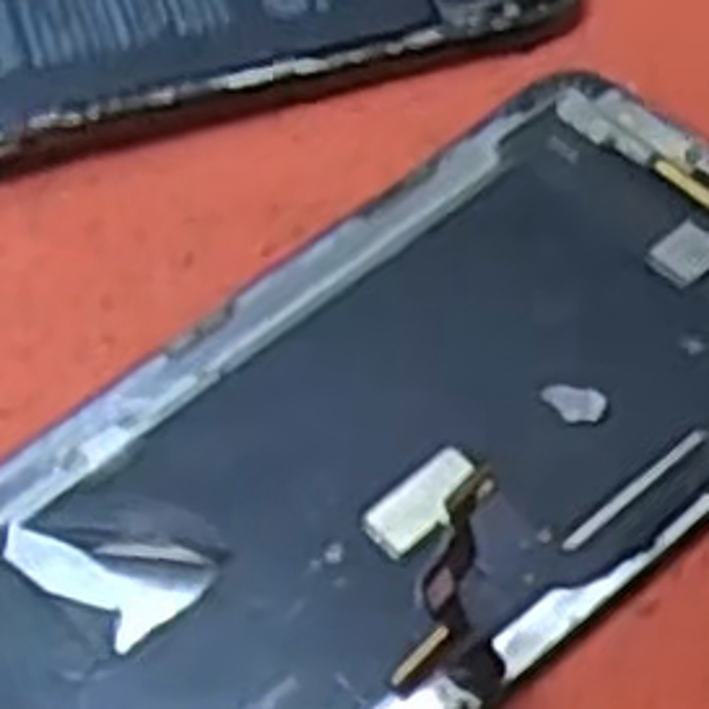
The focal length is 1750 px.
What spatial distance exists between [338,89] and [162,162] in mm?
29

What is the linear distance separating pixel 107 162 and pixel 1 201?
17mm

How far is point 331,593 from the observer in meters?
0.215

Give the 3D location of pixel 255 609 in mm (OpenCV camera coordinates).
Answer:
(-12, 31, 214)

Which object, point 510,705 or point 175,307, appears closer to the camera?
point 510,705

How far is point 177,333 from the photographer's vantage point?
243 millimetres

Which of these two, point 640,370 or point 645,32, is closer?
point 640,370

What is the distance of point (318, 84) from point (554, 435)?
7.0cm

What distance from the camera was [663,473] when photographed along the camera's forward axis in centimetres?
22.3

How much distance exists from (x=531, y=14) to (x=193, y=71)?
53mm

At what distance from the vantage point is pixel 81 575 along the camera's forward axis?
0.218 meters

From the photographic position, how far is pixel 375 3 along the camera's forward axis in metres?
0.267

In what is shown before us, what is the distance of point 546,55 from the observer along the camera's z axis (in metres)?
0.269

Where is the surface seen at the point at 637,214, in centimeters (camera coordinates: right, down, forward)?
(4.0, -2.0, 24.7)

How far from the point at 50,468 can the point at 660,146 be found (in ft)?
0.325

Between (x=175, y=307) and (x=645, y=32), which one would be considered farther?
(x=645, y=32)

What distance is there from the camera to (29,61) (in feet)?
0.846

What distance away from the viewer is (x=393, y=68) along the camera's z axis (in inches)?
10.41

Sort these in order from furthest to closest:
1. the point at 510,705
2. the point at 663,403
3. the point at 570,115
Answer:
1. the point at 570,115
2. the point at 663,403
3. the point at 510,705

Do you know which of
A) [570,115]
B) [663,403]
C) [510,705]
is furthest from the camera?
[570,115]

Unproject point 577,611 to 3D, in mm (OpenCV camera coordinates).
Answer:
(27, 31, 212)

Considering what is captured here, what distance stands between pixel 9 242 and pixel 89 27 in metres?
0.035

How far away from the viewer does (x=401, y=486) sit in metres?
0.220
